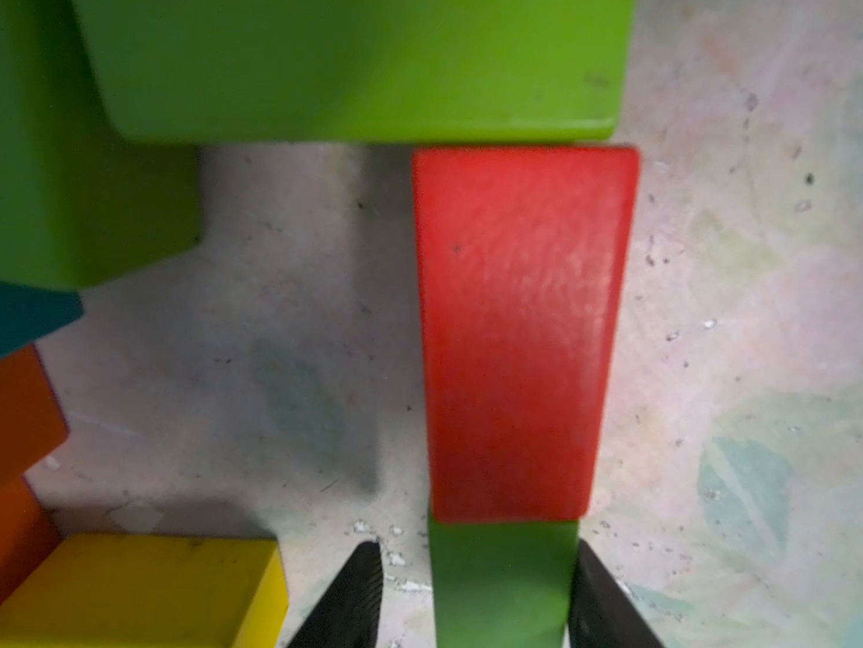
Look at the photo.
Operator: Tell me the sideways offset of the yellow block at column 119, row 591 relative to the end effector. In inches, please.
Robot: left by 4
Operator: Tell me the sideways offset of the larger green block at column 53, row 206 relative to the end effector. In inches, please.
Robot: left by 2
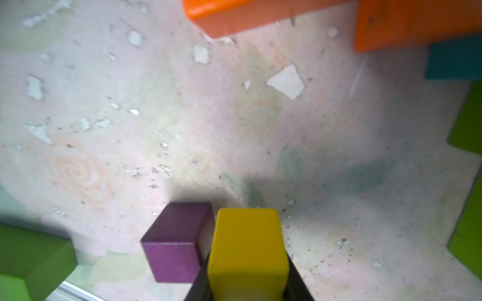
Operator: Tell me the sideways offset of the green brick at column 54, row 261 relative to the end effector. In inches, please.
Robot: left by 5
